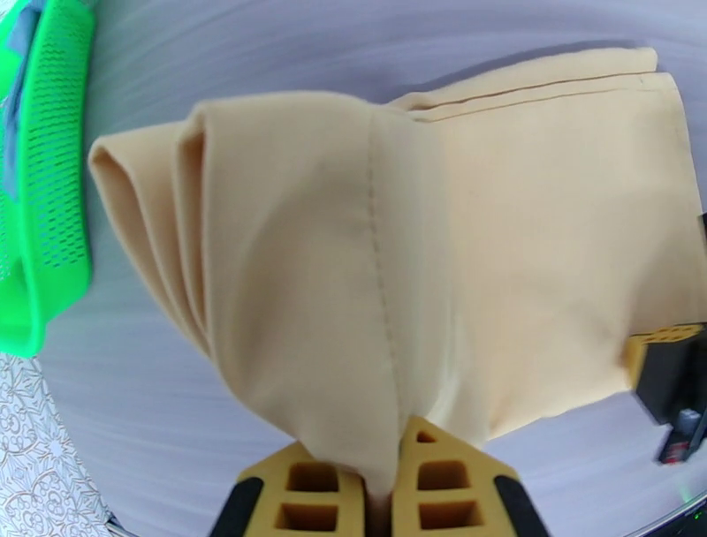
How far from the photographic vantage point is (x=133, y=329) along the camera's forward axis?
0.26m

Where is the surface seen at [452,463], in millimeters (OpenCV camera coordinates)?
(18, 41, 67)

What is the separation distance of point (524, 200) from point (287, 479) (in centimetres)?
19.1

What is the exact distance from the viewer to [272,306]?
0.06m

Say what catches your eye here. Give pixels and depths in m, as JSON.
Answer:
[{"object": "mustard cloth", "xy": [459, 230], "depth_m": 0.201}]

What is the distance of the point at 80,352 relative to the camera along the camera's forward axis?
0.910 ft

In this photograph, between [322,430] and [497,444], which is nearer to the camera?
[322,430]

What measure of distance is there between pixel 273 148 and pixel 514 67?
0.20 meters

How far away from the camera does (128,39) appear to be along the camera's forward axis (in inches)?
9.11

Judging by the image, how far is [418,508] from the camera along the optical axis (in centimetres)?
5.3

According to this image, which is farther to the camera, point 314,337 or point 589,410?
point 589,410

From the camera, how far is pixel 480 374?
0.21m

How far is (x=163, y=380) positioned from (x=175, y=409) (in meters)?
0.03

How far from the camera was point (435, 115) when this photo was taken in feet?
0.64

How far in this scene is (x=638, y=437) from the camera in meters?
0.22

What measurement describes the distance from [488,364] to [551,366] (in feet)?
0.15

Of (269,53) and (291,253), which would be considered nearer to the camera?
(291,253)

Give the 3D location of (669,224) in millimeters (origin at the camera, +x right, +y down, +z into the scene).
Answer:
(212, -26, 186)
